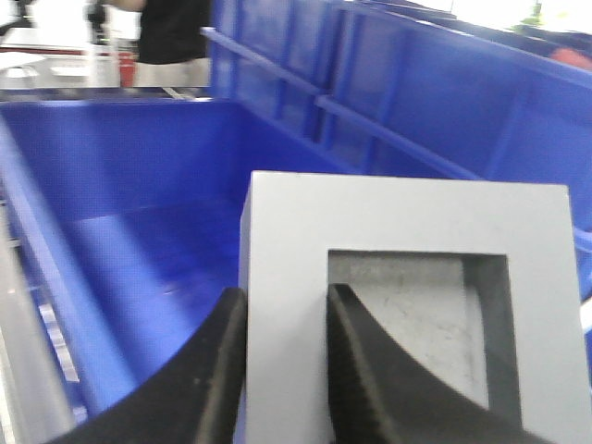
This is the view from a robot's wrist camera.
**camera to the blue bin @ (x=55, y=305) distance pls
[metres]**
Roughly 0.278m.

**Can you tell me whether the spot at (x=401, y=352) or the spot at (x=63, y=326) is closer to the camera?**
The spot at (x=401, y=352).

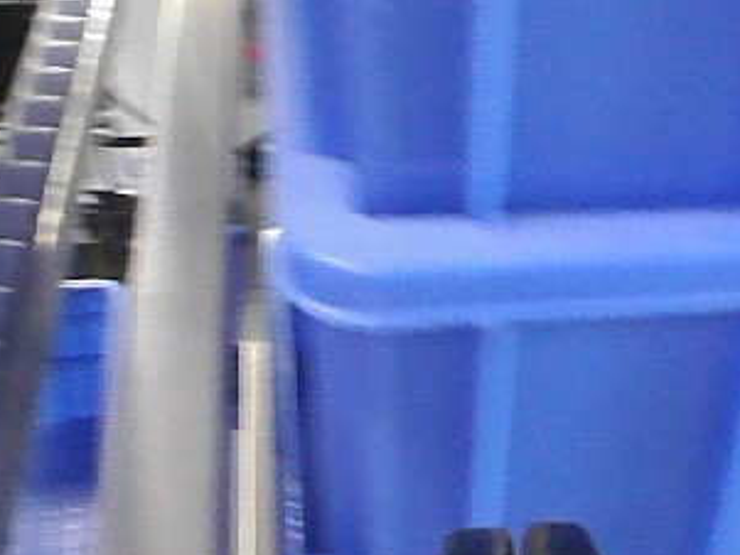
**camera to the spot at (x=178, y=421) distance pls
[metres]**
Roughly 0.428m.

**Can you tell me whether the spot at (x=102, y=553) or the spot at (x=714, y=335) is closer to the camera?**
The spot at (x=714, y=335).

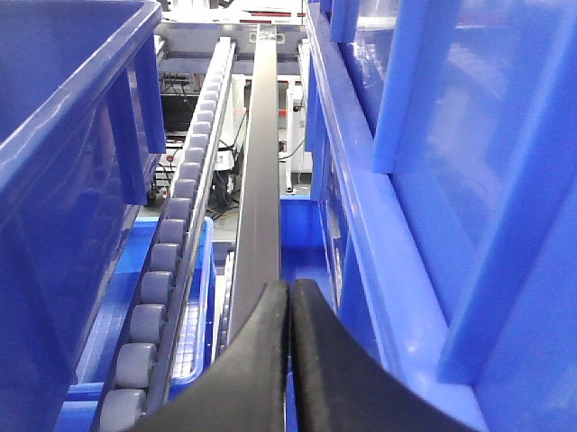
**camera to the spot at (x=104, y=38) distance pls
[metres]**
Roughly 0.463m.

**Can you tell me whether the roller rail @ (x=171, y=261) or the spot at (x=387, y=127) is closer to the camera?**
The spot at (x=387, y=127).

